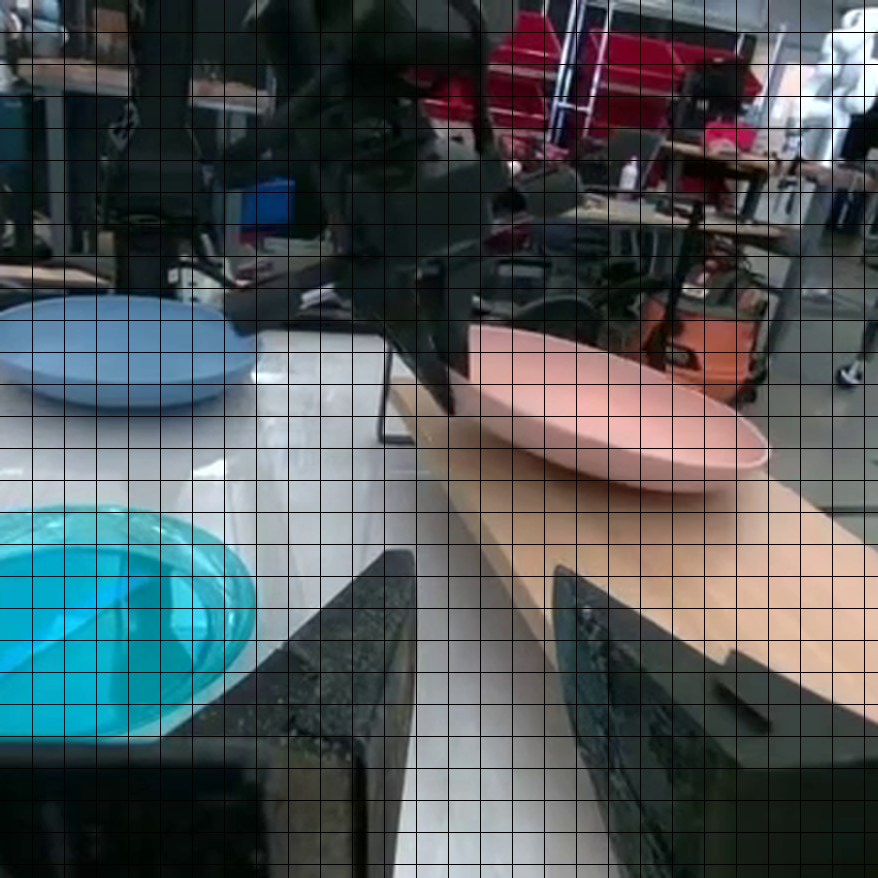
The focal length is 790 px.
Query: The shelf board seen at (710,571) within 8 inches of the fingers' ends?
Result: Nope.
